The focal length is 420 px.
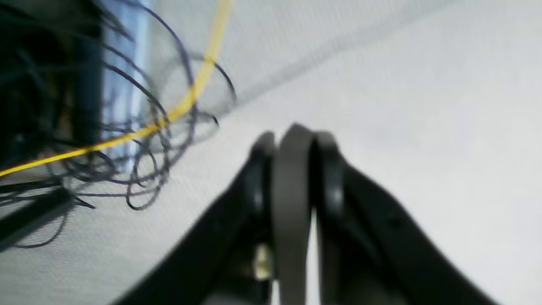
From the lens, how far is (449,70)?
32.86 inches

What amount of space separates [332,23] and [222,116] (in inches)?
10.86

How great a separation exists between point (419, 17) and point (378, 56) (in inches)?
4.13

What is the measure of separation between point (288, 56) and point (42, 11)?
0.412 meters

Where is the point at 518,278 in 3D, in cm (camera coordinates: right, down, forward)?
(64.9, 33.0, 101.3)

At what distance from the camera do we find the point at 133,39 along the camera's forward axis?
0.751 meters

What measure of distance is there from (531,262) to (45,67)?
1162 millimetres

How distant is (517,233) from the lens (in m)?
0.971

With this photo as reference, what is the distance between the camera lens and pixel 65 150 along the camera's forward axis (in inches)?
31.34

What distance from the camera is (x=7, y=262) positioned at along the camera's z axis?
3.002 ft

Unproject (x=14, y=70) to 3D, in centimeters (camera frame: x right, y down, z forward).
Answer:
(-40.1, -12.6, 70.3)

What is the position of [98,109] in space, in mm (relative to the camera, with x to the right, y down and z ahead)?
(-304, -74, 777)

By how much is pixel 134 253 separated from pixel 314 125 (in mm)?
481

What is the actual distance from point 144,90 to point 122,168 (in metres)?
0.167

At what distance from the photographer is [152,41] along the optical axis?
30.93 inches

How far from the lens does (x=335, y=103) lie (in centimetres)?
84.4

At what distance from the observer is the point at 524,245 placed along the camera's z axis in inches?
38.75

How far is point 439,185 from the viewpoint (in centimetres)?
91.9
